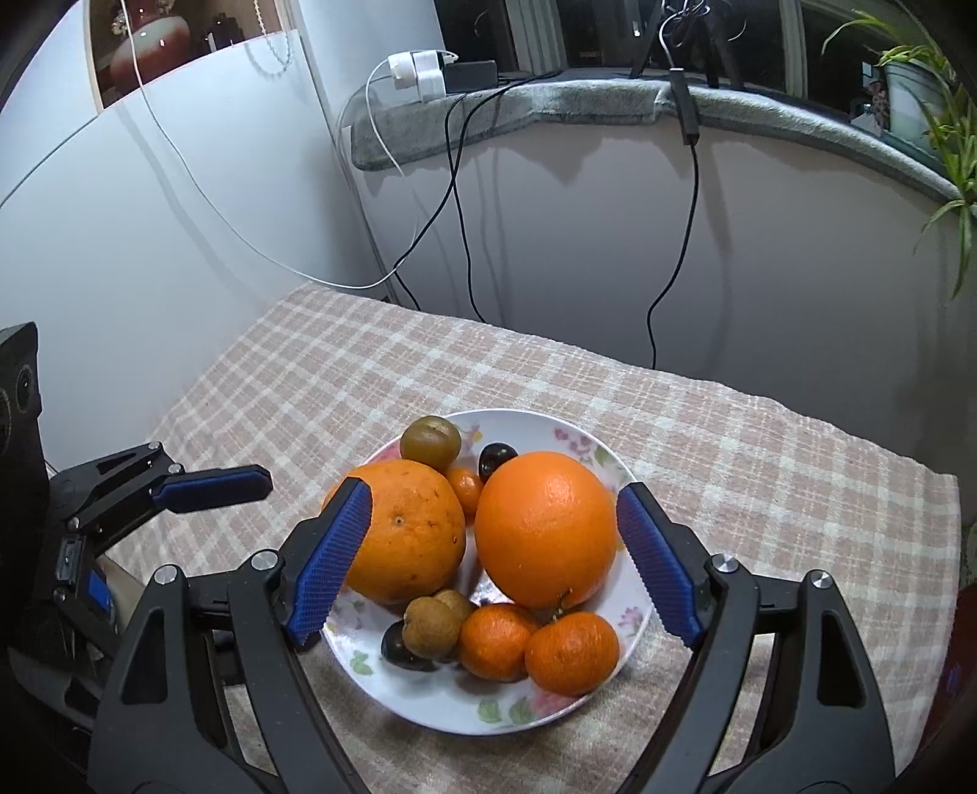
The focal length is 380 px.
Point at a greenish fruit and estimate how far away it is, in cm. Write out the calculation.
Pixel: (431, 440)
Endpoints: (404, 431), (460, 452)
Span in pixels = sqrt((460 - 404)^2 + (452 - 431)^2) = 60 px
Actual span: about 3.3 cm
Depth = focal length * actual span / span in pixels = 380 * 3.3 / 60 = 20.9 cm
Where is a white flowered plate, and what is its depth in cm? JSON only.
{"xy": [440, 703], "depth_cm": 12.3}
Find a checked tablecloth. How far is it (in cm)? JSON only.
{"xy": [703, 440], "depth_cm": 21.7}
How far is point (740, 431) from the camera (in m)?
0.213
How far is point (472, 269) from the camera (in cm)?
52.0
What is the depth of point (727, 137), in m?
0.217
